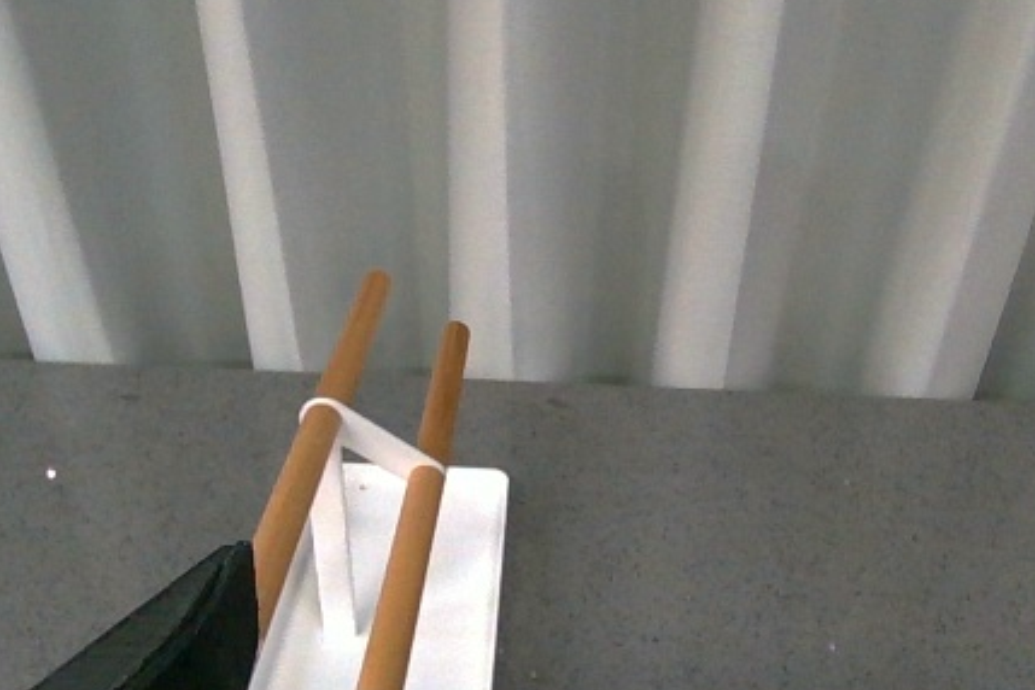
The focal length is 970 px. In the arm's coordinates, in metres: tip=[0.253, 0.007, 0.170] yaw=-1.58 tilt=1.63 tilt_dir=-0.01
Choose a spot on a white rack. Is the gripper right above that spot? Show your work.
White rack: at (334, 558)
Going straight down, the gripper lands: below the picture
Gap right in the picture ≈ -0.103 m
Gap up in the picture ≈ 0.274 m
Picture right, in the arm's axes = (cos(yaw), sin(yaw)) = (cos(-1.58), sin(-1.58)) = (-0.009, -1.000)
Picture up, in the arm's axes = (-sin(yaw), cos(yaw)) = (1.000, -0.009)
Move = gap right * picture right + gap up * picture up = -0.103 * (-0.009, -1.000) + 0.274 * (1.000, -0.009) = (0.275, 0.101) m
Target = tip + move = (0.253, 0.007) + (0.275, 0.101) = (0.528, 0.108) m
Length of the move = sqrt(0.275^2 + 0.101^2) = 0.293 m
Lined up (within 0.02 m)? 0.293 >= 0.02, so no
